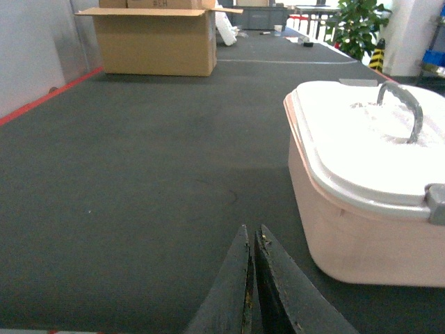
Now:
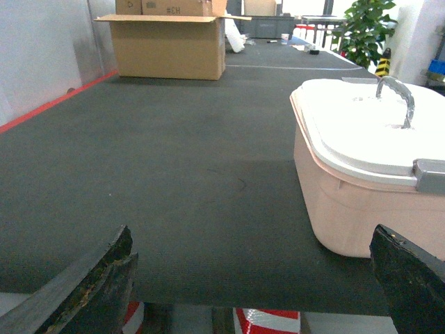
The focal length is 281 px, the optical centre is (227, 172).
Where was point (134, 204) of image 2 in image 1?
[115, 222]
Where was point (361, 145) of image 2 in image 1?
[365, 168]
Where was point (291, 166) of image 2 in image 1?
[286, 174]
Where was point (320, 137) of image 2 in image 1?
[317, 156]
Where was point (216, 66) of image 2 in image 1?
[206, 61]
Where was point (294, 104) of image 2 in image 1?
[288, 111]
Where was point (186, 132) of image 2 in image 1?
[174, 136]
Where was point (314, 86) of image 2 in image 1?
[310, 90]
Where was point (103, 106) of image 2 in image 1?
[87, 108]
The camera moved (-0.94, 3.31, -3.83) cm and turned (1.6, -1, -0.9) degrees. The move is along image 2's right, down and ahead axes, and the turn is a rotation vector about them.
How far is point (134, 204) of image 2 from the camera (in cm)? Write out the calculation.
Match in image 1: (115, 222)
Lens distortion: small
Corrected for the turn = (115, 222) rotated by (-1.6, 1, 0.9) degrees = (119, 228)
Parallax in y = 228 - 204 = 24 px
Pixels from centre = 228 - 172 = 56 px
Depth = (focal length * move down - pixels from centre * move ahead) / parallax = (281 * 3.31 - 56 * (-3.83)) / 24 = (930.11 - (-214.48)) / 24 = 1144.59 / 24 = 47.7 cm
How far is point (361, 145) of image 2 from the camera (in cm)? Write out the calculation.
Match in image 1: (365, 168)
Lens distortion: small
Corrected for the turn = (365, 168) rotated by (-1.6, 1, 0.9) degrees = (371, 178)
Parallax in y = 178 - 145 = 33 px
Pixels from centre = 178 - 172 = 6 px
Depth = (focal length * move down - pixels from centre * move ahead) / parallax = (281 * 3.31 - 6 * (-3.83)) / 33 = (930.11 - (-22.98)) / 33 = 953.09 / 33 = 28.9 cm
